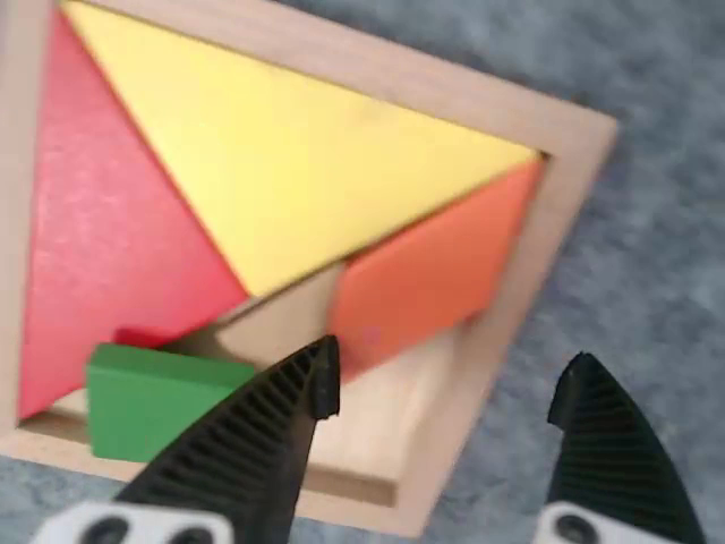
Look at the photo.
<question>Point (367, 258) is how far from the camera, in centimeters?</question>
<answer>Roughly 11.5cm.</answer>
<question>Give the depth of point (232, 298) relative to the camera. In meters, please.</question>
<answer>Roughly 0.117m.</answer>
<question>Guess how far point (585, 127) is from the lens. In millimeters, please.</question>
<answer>Roughly 106mm.</answer>
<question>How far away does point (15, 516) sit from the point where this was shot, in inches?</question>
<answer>Roughly 5.9in.</answer>
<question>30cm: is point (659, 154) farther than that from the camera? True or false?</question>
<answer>False.</answer>
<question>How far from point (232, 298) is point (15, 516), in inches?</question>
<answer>Roughly 4.1in.</answer>
